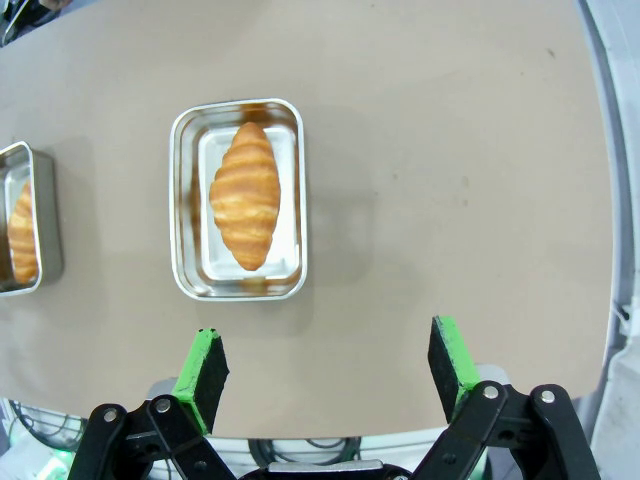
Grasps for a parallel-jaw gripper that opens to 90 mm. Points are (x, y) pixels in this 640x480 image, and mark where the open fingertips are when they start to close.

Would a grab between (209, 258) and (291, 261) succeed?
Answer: No

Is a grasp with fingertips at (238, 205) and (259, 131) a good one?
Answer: No

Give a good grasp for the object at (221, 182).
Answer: [[206, 196], [291, 196]]

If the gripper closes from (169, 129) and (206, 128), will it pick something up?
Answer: No

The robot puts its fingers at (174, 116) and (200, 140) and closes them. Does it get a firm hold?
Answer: Yes

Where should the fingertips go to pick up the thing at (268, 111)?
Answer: [[165, 217], [205, 208]]

